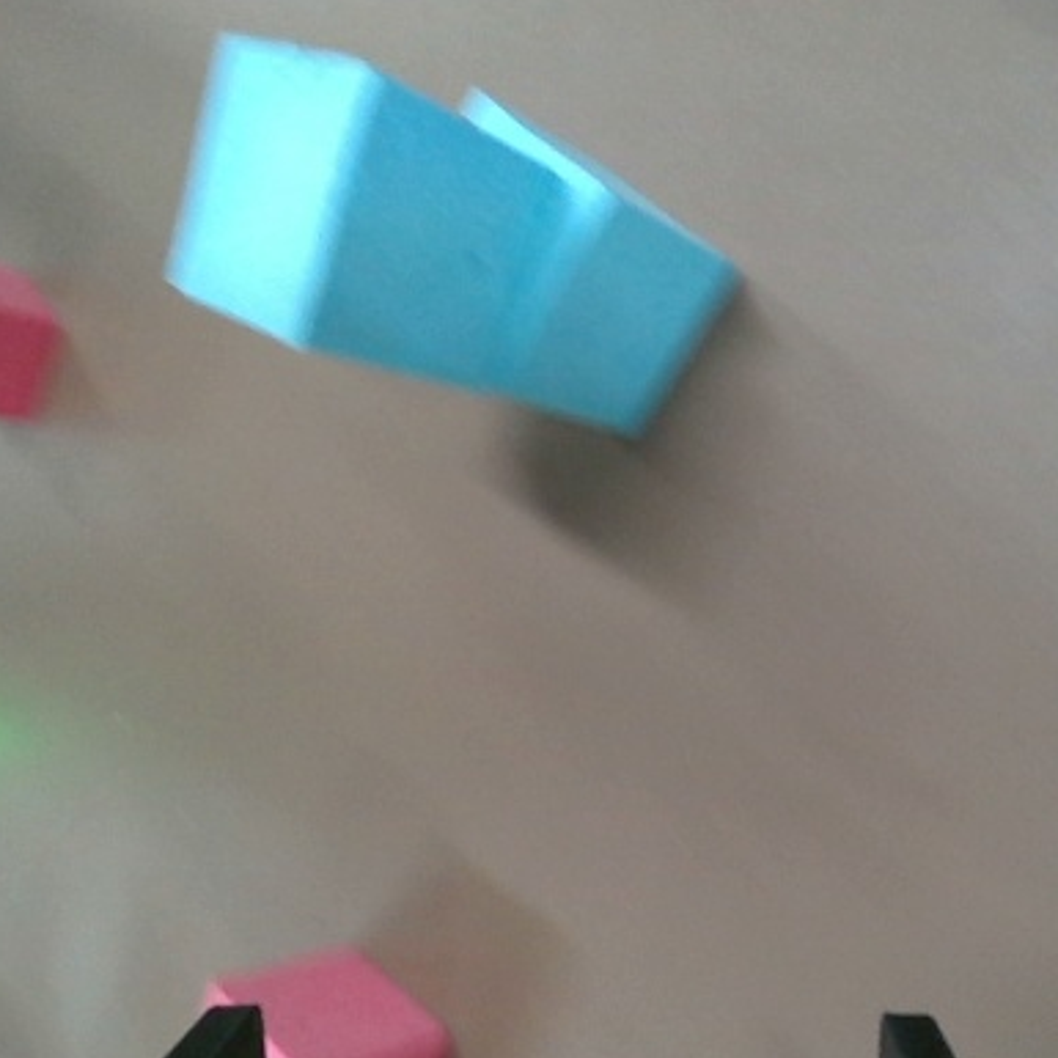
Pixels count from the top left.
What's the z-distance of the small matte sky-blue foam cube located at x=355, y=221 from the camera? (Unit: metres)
0.231 m
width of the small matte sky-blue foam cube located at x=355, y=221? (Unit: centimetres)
5.8 cm
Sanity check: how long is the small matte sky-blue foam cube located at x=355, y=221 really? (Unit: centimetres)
8.4 cm
